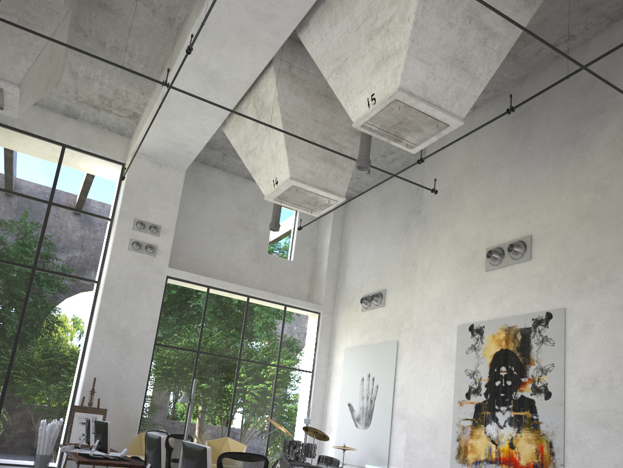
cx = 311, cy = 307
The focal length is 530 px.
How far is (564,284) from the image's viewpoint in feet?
28.2

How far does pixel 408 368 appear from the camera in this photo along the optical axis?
1228cm

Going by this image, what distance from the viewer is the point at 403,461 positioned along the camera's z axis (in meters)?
11.8

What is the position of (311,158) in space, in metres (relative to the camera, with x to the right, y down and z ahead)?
(-0.01, -2.75, 9.82)

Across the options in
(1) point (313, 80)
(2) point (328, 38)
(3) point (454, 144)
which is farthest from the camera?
(3) point (454, 144)

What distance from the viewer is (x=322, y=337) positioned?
50.6ft

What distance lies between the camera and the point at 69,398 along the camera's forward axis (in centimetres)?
2514

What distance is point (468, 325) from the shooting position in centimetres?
1023

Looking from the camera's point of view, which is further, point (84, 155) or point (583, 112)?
point (84, 155)

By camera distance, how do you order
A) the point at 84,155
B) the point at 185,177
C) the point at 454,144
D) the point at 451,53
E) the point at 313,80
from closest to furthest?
the point at 451,53
the point at 313,80
the point at 454,144
the point at 185,177
the point at 84,155

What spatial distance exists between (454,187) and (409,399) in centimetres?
464

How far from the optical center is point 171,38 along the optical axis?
34.1 feet

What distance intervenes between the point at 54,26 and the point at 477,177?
799 cm

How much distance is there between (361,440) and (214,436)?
2364cm

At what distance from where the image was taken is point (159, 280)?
13.4 m

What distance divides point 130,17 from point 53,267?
20.4 meters

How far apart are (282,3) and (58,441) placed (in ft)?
85.0

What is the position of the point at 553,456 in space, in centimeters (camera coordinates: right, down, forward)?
(366, 224, 810)

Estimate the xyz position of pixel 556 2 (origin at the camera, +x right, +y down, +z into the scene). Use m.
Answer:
(3.93, -4.88, 8.54)

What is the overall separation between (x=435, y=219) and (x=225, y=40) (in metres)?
5.64

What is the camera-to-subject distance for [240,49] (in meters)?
9.36

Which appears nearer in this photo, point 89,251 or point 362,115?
point 362,115

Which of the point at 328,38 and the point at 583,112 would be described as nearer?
the point at 328,38
